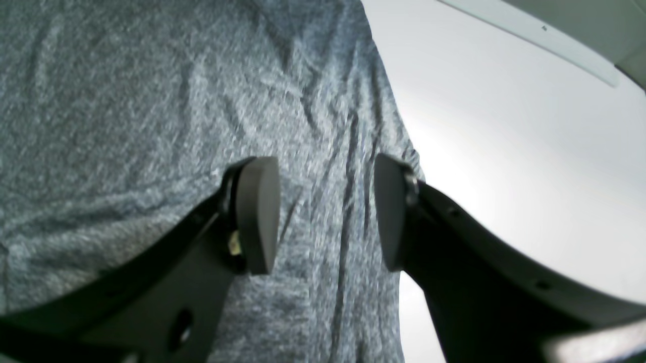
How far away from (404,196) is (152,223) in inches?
5.78

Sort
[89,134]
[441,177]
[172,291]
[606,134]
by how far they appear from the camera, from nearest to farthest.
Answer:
1. [172,291]
2. [89,134]
3. [441,177]
4. [606,134]

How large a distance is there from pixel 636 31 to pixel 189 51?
64.3 cm

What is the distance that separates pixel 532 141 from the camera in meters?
0.30

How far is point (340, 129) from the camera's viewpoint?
0.733ft

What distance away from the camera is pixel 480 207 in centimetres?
24.2

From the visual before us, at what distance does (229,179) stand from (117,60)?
177mm

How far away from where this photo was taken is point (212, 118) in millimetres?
196

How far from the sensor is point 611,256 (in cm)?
27.1

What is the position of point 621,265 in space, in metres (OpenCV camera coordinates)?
(0.296, 0.083, 0.270)

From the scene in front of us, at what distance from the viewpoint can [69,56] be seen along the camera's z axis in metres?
0.18

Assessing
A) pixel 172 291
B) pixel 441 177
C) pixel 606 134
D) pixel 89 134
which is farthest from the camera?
pixel 606 134

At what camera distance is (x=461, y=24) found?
0.35m

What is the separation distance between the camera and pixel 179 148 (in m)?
0.18

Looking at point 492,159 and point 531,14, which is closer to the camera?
point 492,159

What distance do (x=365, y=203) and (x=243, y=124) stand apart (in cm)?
10.7

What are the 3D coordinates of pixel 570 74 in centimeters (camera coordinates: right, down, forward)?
(35.8, -15.6, 39.7)

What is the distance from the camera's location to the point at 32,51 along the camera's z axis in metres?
0.17

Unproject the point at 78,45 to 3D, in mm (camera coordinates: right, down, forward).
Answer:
(-168, -94, 186)

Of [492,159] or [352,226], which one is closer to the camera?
[352,226]

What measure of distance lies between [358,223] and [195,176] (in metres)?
0.11

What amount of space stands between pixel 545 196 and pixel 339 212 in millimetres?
223

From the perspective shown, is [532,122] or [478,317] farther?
[532,122]
